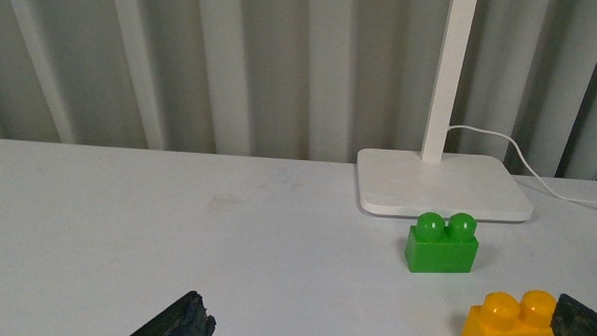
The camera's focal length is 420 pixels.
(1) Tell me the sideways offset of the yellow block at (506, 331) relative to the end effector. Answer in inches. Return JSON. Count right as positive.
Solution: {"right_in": 4.7}
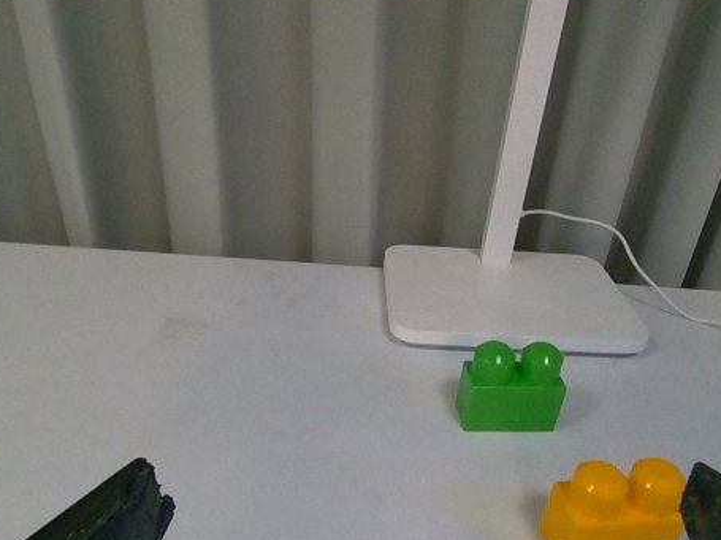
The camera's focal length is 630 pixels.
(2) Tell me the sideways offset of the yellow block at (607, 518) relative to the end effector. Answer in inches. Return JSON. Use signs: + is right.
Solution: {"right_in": 4.6}
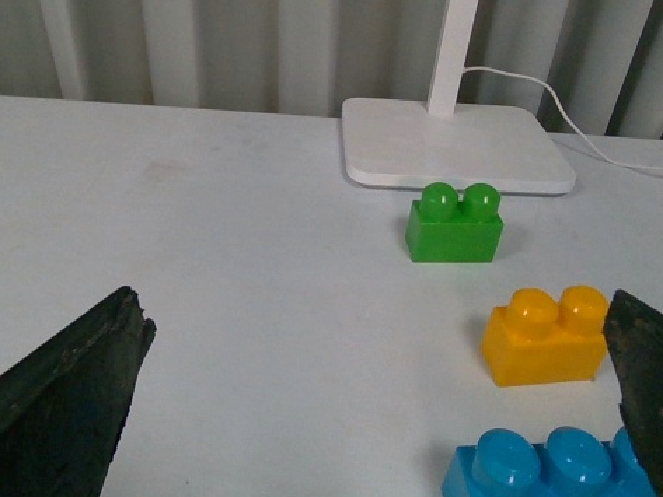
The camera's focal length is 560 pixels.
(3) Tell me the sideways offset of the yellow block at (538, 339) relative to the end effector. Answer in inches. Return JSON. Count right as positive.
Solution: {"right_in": 4.6}
